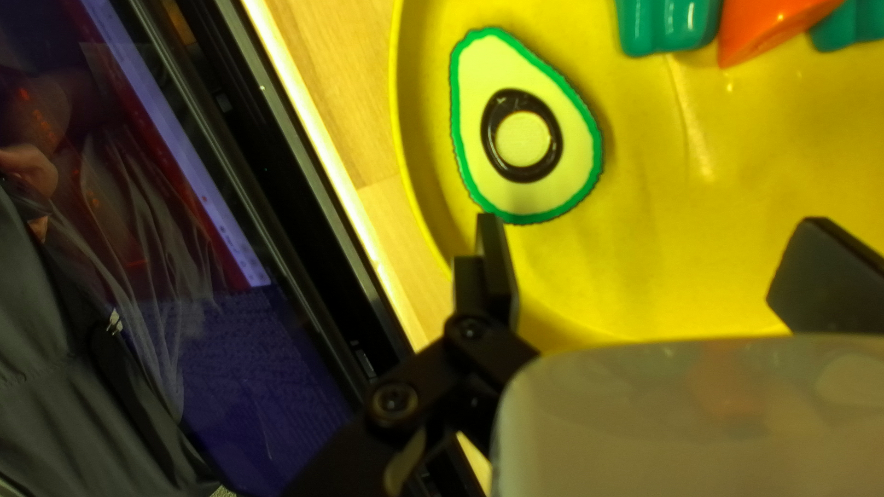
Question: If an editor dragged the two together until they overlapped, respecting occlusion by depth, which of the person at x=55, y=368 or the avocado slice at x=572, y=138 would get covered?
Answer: The person

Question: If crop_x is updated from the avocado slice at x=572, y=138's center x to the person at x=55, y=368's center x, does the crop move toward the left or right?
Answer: Left

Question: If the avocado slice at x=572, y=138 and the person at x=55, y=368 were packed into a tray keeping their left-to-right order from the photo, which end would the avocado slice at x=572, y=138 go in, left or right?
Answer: Right

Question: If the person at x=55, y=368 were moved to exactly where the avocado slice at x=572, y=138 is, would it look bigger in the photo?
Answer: Yes

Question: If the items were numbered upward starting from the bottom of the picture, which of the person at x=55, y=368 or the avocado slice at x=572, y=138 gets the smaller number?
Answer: The person

